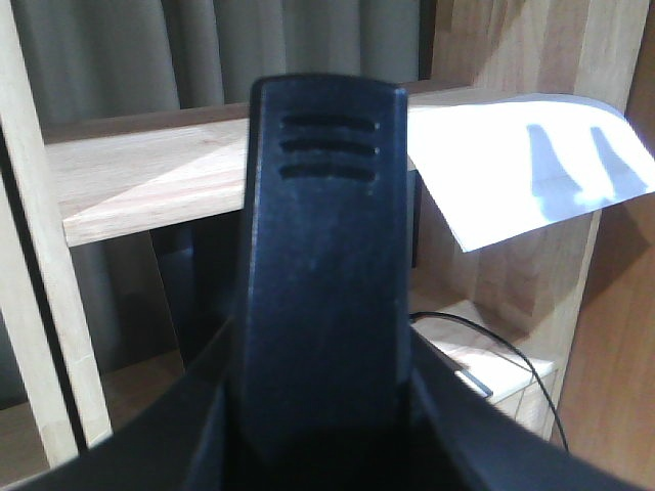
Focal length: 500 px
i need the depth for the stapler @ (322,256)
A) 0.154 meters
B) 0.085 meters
B)
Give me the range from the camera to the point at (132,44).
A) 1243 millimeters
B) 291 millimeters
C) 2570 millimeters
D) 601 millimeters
D)
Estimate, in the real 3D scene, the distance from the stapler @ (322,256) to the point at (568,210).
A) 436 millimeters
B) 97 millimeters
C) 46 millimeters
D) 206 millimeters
A)
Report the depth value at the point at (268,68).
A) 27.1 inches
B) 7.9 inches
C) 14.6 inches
A)
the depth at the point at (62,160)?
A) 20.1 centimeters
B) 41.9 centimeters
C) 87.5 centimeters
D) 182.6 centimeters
B)
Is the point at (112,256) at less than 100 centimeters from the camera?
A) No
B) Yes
B)
